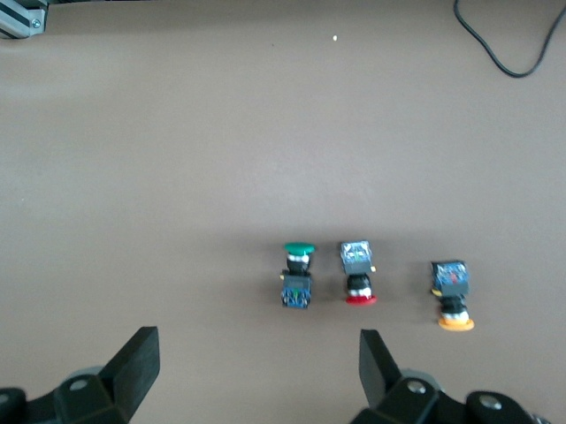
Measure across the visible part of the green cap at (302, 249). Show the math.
Physical size ≈ 3.6 cm
Endpoints: (286, 249), (315, 249)
Apparent size = 315 − 286 = 29 px
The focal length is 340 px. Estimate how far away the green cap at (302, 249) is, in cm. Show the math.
Distance from the camera = focal length × physical size ÷ apparent size = 340 × 3.6 ÷ 29 = 42.2 cm
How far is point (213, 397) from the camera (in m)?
0.467
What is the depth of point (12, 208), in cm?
48.8
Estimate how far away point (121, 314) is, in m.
0.477
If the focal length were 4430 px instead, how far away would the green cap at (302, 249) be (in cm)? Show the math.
Distance from the camera = focal length × physical size ÷ apparent size = 4430 × 3.6 ÷ 29 = 549.9 cm
